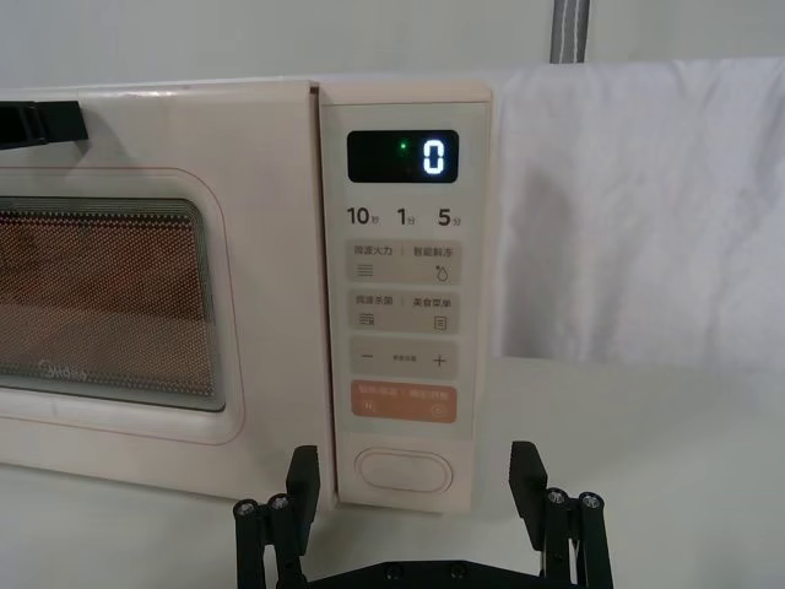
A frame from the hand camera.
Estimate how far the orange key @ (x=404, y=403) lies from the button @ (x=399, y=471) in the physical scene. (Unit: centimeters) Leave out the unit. 4.7
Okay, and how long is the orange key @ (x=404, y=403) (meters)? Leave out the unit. 0.059
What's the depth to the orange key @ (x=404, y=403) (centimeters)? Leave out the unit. 26.7
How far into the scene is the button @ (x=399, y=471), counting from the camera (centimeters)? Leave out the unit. 28.3
